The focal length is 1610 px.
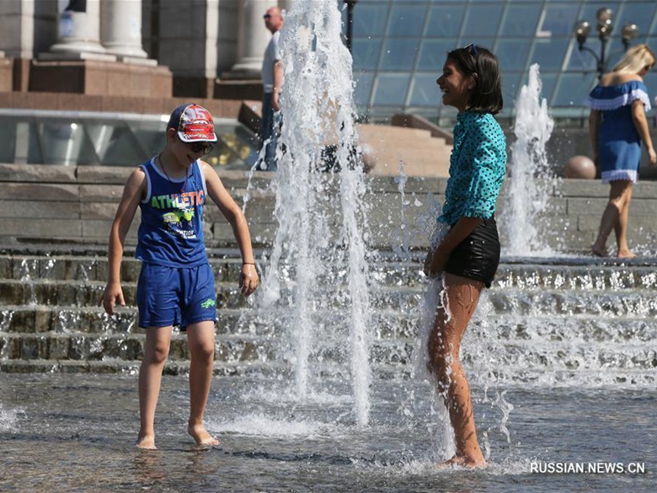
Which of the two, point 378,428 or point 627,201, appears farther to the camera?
point 627,201

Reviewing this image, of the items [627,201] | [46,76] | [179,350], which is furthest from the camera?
[46,76]

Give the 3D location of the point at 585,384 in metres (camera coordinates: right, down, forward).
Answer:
(1.64, 0.88, 10.26)

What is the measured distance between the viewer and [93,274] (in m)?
12.1

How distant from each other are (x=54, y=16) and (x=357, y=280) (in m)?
18.0

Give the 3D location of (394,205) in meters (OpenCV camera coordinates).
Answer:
(0.67, -0.42, 16.26)

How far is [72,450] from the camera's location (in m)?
6.89

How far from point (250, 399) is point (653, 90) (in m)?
41.6

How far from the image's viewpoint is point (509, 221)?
17730 millimetres

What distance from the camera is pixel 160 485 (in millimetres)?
5994

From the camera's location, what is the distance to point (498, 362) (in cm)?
1047

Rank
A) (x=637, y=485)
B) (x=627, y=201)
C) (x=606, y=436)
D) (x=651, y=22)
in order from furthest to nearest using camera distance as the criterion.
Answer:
1. (x=651, y=22)
2. (x=627, y=201)
3. (x=606, y=436)
4. (x=637, y=485)

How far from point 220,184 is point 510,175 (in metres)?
15.3

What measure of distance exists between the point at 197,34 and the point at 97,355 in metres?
18.4

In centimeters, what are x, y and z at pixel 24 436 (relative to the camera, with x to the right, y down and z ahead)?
(-139, 87, 735)

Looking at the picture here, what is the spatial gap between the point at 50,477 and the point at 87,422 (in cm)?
171

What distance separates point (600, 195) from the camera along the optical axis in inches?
675

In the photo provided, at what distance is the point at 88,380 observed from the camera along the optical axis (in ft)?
33.1

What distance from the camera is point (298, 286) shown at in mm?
10438

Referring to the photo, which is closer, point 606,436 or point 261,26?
point 606,436

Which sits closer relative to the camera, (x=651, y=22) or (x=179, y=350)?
(x=179, y=350)

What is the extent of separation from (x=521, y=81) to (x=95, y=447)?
44300 mm

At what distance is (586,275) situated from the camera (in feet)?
40.9
